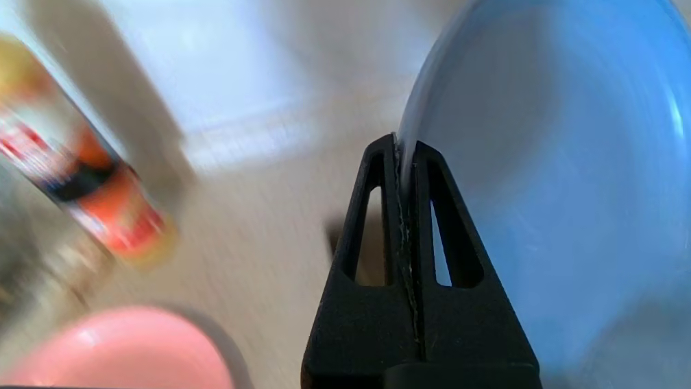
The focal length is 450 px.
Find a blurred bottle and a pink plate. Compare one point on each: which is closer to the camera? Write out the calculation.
Blurred bottle: pixel (52, 131), depth ≈ 29.0 cm
Pink plate: pixel (120, 352), depth ≈ 33.3 cm
Depths: 29.0 < 33.3
Closer to the camera: blurred bottle
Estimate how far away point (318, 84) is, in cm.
42.6
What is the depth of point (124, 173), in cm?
34.7
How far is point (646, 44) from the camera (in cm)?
19.2
